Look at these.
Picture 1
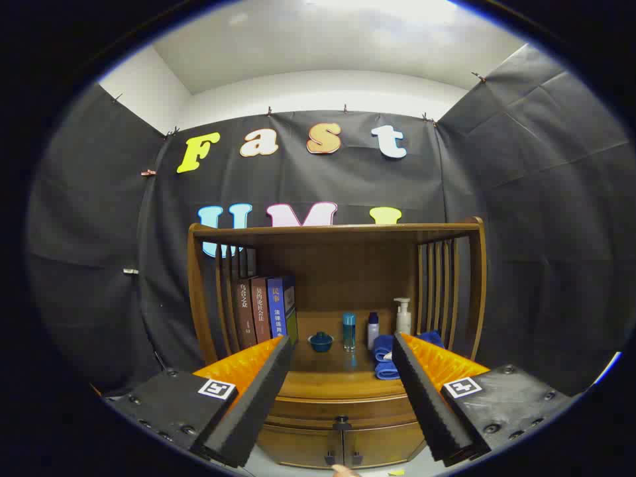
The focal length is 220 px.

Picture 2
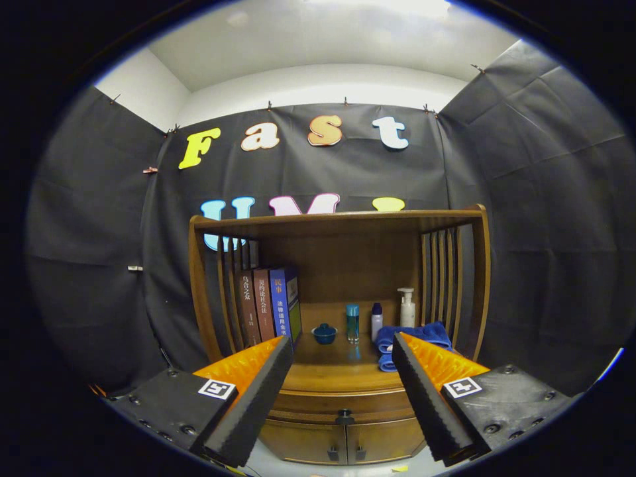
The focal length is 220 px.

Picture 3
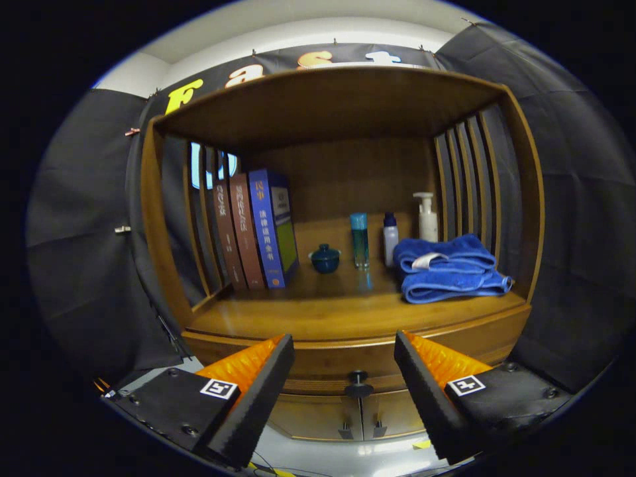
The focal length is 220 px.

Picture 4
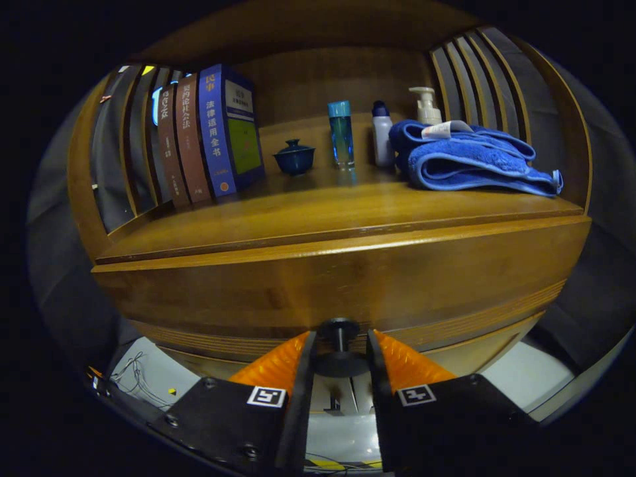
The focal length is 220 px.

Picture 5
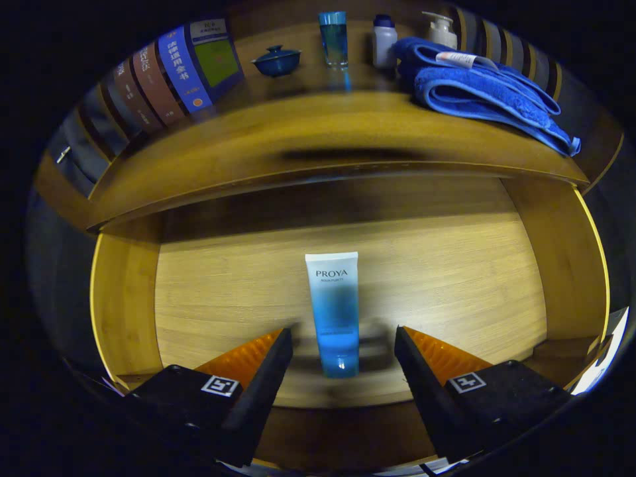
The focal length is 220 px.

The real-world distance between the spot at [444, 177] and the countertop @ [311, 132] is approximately 7.5 inches.
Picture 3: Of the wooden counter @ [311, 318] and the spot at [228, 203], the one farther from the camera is the spot at [228, 203].
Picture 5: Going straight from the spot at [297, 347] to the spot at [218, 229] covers 6.8 inches.
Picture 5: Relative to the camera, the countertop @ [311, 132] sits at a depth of 4.6 inches.
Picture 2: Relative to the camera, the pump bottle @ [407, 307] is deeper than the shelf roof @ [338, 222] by 6.7 inches.
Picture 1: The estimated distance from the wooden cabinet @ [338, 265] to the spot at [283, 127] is 40.4 inches.
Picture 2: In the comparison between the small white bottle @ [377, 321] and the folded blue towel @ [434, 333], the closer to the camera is the folded blue towel.
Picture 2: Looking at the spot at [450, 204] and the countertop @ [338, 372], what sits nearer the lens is the countertop @ [338, 372].
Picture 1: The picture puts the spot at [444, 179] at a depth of 41.5 inches.
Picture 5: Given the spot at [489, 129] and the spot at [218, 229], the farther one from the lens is the spot at [218, 229].
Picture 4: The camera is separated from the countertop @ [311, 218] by 5.3 inches.
